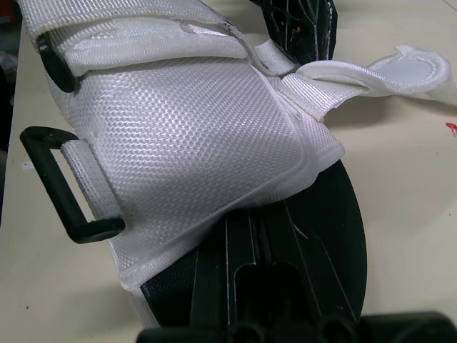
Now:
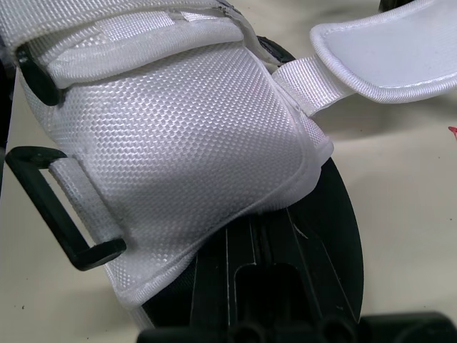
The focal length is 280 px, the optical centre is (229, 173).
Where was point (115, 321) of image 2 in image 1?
[120, 320]
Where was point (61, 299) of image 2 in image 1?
[67, 299]
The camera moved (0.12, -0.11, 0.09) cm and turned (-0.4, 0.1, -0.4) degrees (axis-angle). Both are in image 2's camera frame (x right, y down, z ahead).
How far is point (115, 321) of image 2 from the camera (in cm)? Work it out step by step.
In image 1: (120, 320)
Lens distortion: small
Without the rotation = (120, 320) rotated by (0.4, -0.1, 0.4) degrees = (119, 317)
Disparity in x = 119 - 115 = 4 px, too small to triangulate
Depth by eye: about 11.7 cm
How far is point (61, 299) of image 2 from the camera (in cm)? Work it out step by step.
In image 1: (67, 299)
Lens distortion: small
Without the rotation = (67, 299) rotated by (0.4, -0.1, 0.4) degrees = (66, 296)
Disparity in x = 66 - 61 = 5 px, too small to triangulate
Depth by eye: about 11.8 cm
